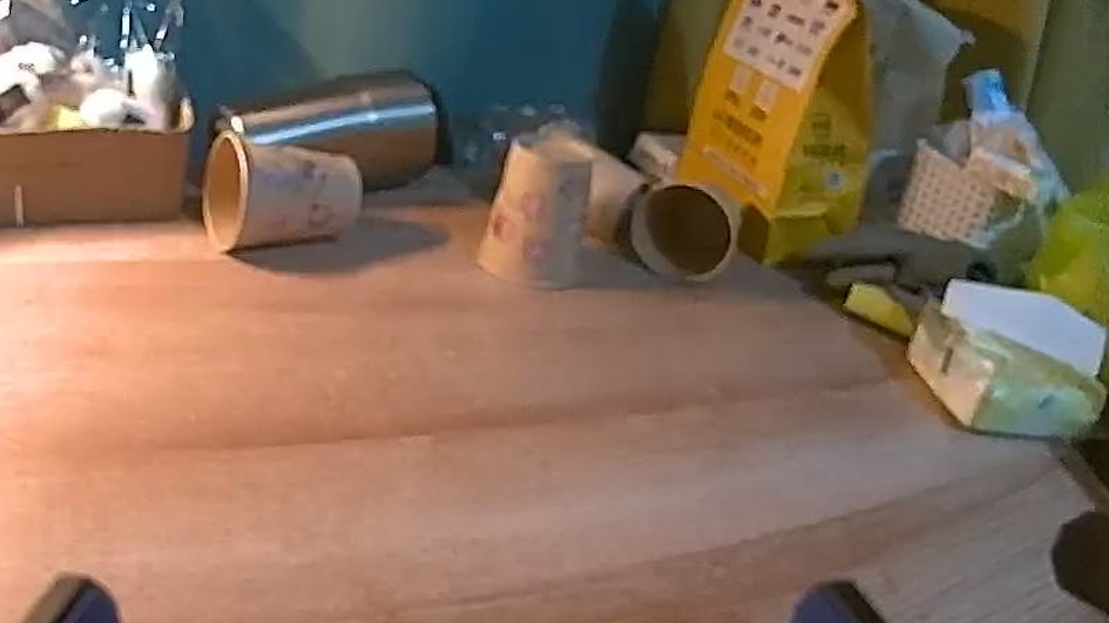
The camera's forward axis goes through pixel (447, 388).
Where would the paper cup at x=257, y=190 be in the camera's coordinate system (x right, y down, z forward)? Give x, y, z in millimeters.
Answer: (-112, -100, 483)
